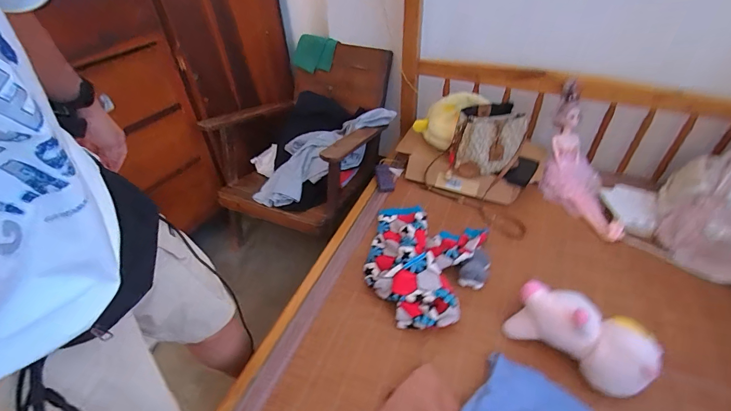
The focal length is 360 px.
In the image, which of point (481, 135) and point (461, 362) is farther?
point (481, 135)

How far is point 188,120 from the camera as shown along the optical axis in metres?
1.34

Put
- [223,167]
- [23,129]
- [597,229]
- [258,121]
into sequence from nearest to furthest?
1. [23,129]
2. [597,229]
3. [223,167]
4. [258,121]

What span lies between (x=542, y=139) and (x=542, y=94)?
214 mm

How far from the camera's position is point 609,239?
102.9cm

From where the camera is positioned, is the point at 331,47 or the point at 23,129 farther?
the point at 331,47

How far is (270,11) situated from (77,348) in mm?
1486

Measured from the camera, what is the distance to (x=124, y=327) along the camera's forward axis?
531mm

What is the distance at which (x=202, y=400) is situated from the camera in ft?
3.84

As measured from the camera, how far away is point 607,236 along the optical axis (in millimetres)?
1030

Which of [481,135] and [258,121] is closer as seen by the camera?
[481,135]

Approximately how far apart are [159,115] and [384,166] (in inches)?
31.45

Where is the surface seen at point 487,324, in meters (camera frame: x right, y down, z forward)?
(0.295, 0.287, 0.867)

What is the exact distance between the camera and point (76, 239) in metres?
0.33

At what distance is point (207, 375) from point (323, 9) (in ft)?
4.75

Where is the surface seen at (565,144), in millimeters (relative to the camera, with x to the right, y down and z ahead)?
(691, -210, 1236)

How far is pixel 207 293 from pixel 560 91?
3.820ft

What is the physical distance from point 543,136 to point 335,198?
0.80 m

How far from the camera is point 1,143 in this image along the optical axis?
255 mm

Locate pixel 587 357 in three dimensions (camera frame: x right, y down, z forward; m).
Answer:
(0.452, 0.309, 0.725)

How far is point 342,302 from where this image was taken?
0.93 m

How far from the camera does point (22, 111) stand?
0.25 metres

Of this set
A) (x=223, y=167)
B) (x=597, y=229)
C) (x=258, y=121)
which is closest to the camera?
(x=597, y=229)
